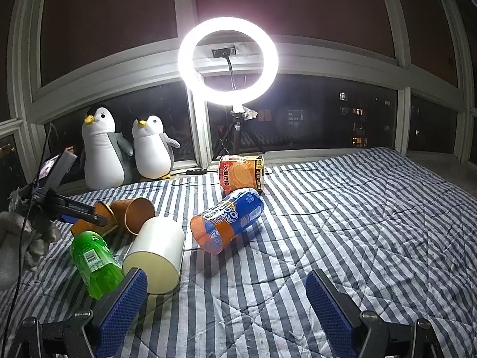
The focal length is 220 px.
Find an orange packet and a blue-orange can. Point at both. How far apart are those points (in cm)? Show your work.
Orange packet: at (242, 174), depth ≈ 47.6 cm
Blue-orange can: at (226, 220), depth ≈ 32.1 cm
Difference across the image ≈ 10.0 cm
Depth difference = 47.6 − 32.1 = 15.5 cm
Distance = √(difference across the image² + depth difference²) = √(10.0² + 15.5²) = 18.4 cm
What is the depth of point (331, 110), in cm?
69.1
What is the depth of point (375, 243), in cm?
29.7
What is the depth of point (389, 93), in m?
0.639
